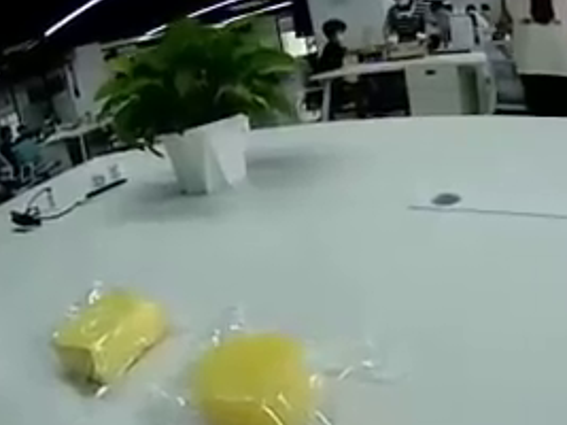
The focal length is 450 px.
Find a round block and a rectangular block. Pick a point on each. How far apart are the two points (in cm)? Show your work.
Round block: at (253, 389), depth ≈ 26.4 cm
Rectangular block: at (109, 336), depth ≈ 36.0 cm
Gap in the image plane ≈ 13.7 cm
Depth gap = 36.0 − 26.4 = 9.6 cm
Total distance = √(gap in the image plane² + depth gap²) = √(13.7² + 9.6²) = 16.7 cm
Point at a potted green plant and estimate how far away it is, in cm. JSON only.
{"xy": [192, 96], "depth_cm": 71.1}
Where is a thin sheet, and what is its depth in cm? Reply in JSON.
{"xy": [525, 207], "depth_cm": 51.4}
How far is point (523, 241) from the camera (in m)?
0.44
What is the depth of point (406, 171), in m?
0.73
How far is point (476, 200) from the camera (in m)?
0.56
